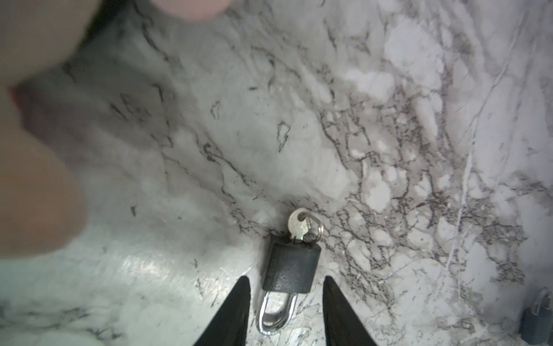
For the marble to come early in a sideways sweep across the picture, which side should the sweep start on, right or left? right
With the camera turning leftward, would whatever is at the centre of the current view leave the shot earlier or later than the marble? later
